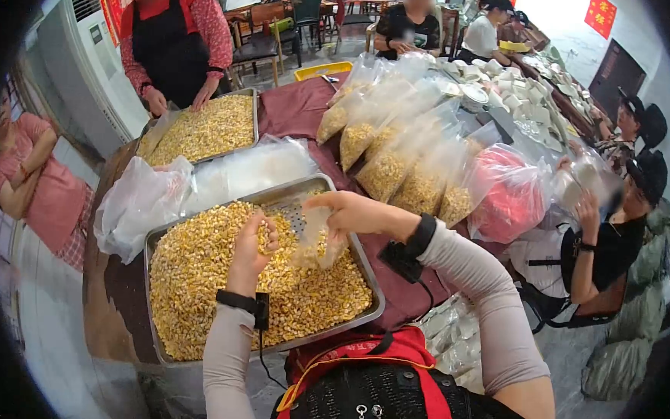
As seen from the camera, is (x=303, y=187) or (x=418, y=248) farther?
(x=303, y=187)

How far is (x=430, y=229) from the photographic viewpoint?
285 mm

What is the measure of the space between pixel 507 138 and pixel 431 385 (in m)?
0.798

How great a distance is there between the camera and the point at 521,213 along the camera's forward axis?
1.567 ft

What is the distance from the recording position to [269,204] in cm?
62.3

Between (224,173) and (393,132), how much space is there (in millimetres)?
510

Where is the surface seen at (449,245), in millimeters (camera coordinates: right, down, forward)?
(147, 48, 273)

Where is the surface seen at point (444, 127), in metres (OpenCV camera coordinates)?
(0.320, -0.239, 0.600)

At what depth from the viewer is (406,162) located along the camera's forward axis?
568mm

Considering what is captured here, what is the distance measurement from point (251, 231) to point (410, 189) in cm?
39.4

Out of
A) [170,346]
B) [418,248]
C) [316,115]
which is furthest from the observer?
[316,115]

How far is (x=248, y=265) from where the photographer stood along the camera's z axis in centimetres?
36.0

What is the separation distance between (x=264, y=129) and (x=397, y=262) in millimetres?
682

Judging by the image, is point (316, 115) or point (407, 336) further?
point (316, 115)

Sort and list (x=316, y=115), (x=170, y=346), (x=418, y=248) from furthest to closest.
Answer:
(x=316, y=115) > (x=170, y=346) > (x=418, y=248)

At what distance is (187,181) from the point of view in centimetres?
60.7

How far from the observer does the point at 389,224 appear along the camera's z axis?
0.298m

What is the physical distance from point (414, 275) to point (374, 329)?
0.241 meters

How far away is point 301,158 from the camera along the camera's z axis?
66.1cm

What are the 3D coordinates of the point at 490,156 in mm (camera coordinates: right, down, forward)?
(457, -153, 564)

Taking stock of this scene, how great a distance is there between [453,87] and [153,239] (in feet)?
3.838

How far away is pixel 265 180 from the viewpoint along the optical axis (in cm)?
62.8

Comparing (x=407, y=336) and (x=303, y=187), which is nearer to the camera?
(x=407, y=336)
